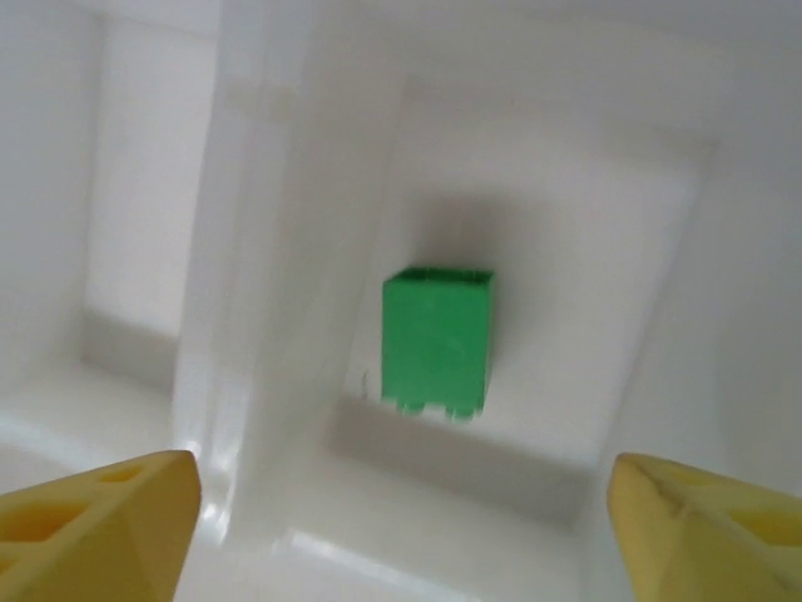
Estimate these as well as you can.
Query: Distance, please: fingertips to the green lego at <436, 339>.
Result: 0.056 m
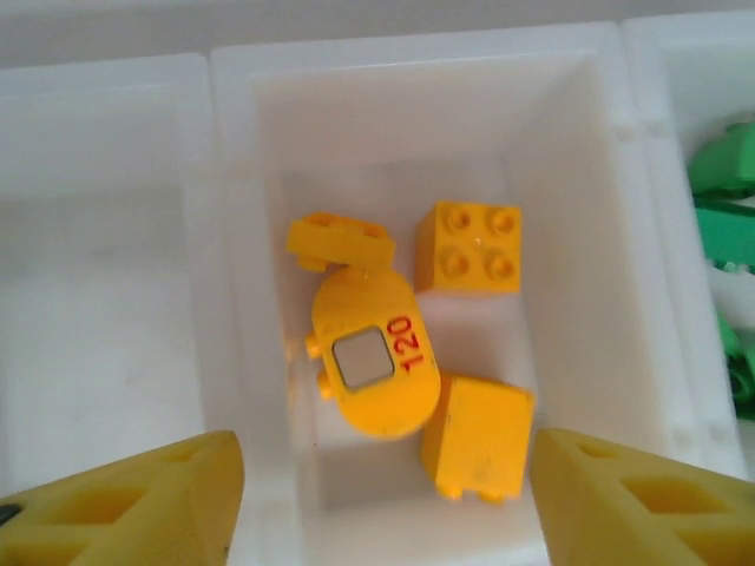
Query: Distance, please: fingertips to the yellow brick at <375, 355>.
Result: 0.073 m
